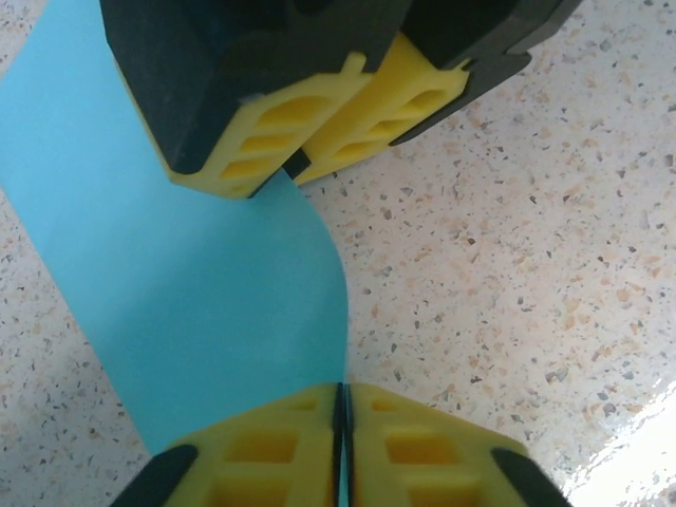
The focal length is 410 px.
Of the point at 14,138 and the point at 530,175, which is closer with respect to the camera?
the point at 530,175

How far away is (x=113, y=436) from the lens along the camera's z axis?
14.2 centimetres

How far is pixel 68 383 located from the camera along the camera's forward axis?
0.495 ft

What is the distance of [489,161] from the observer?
5.06 inches

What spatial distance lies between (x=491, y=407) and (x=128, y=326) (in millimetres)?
122

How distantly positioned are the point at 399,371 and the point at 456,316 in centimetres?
2.4

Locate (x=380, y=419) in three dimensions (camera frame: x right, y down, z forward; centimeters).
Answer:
(0.7, 2.9, 7.1)

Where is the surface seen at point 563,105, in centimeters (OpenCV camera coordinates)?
(7.0, -4.6, 12.6)

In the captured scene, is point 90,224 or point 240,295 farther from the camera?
point 90,224

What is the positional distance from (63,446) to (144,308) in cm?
6.0

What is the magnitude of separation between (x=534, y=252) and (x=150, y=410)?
5.30 inches

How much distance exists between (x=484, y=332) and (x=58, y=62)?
0.191 metres

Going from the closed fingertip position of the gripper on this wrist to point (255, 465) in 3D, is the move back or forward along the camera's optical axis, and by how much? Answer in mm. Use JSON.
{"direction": "back", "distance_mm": 34}

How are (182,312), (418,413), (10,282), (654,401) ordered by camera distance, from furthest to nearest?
1. (10,282)
2. (182,312)
3. (654,401)
4. (418,413)

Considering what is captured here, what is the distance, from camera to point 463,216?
0.418ft

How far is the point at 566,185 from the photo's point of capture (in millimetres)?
122

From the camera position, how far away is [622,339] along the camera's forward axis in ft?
0.365

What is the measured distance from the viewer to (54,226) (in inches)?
6.21

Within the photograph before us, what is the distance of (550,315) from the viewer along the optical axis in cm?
11.7

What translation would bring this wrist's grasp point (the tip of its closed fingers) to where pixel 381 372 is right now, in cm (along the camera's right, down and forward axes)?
(1.2, 0.2, 3.2)

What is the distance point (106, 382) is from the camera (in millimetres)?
147

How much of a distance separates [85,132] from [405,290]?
5.35 inches

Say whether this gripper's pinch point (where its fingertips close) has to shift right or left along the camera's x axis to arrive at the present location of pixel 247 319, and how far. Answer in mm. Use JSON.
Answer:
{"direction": "left", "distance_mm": 30}

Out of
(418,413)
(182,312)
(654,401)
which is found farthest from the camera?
(182,312)

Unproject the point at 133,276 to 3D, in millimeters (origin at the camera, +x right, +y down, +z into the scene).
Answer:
(-72, 8, 143)

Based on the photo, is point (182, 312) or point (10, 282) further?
point (10, 282)

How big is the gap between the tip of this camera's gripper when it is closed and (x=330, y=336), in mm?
31
